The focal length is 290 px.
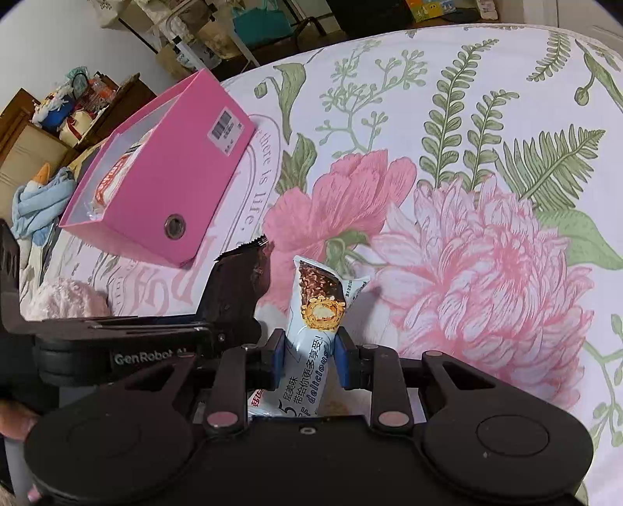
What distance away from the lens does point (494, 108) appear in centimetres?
18.3

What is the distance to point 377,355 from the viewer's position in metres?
0.094

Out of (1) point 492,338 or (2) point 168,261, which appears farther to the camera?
(2) point 168,261

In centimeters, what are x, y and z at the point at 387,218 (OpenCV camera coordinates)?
(5.8, -3.7, 19.9)

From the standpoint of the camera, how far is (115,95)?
40.17 inches

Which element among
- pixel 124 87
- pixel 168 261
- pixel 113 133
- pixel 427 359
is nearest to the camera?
pixel 427 359

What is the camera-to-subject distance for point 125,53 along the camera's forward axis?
1207 mm

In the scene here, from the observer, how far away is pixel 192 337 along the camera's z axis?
0.129 metres

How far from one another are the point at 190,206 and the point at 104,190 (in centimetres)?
12.2

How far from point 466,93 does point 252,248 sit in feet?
0.794

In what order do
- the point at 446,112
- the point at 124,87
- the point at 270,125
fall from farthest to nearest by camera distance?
1. the point at 124,87
2. the point at 270,125
3. the point at 446,112

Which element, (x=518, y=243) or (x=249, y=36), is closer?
(x=518, y=243)

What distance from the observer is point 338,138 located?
0.836 ft

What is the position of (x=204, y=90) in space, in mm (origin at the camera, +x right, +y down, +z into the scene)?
(-113, -198, 261)

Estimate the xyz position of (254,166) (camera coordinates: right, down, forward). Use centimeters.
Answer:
(-5.7, -11.6, 30.6)

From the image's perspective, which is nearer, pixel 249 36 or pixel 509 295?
pixel 509 295

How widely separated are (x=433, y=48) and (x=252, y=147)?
25.9 cm

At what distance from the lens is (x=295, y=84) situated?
33.7cm

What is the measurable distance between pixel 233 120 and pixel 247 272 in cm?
20.4

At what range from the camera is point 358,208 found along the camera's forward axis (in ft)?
0.698

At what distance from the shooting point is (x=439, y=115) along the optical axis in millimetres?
209

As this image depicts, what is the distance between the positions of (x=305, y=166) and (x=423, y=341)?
0.180 meters

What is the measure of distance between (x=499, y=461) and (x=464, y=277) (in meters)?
0.138
